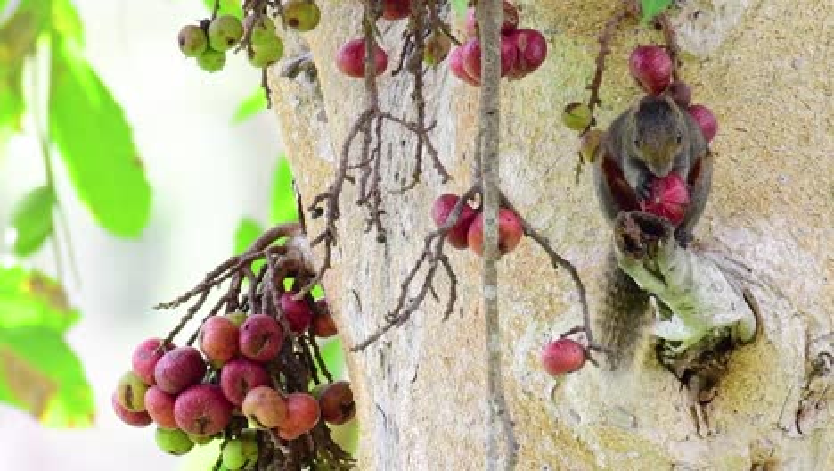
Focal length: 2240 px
Looking through the camera, the squirrel is about four feet away.
